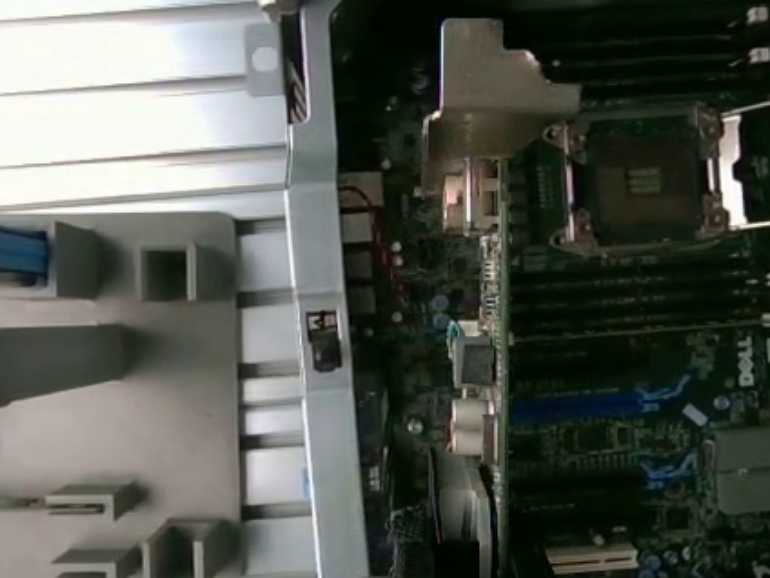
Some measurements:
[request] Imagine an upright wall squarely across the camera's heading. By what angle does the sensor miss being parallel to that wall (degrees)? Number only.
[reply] 86
